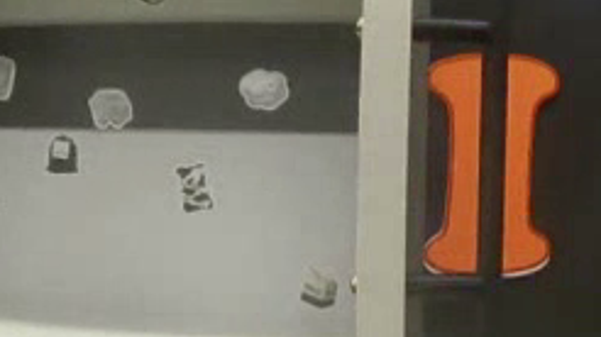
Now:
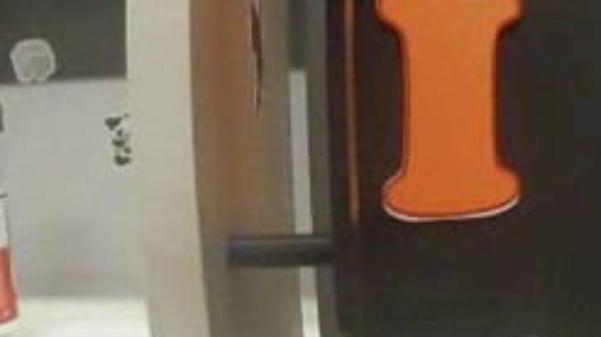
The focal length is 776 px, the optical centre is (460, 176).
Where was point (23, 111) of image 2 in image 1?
[97, 154]
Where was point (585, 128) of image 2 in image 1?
out of view
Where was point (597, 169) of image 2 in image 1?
out of view
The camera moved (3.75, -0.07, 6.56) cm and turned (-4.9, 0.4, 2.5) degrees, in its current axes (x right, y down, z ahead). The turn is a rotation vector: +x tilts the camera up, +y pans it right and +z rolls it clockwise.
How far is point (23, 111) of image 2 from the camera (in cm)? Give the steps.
Match in image 1: (97, 154)
Lens distortion: too large to triangulate
Depth ≈ 61.6 cm
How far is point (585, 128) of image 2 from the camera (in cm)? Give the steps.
Match in image 1: out of view, so can't triangulate
Depth ≈ 84.7 cm
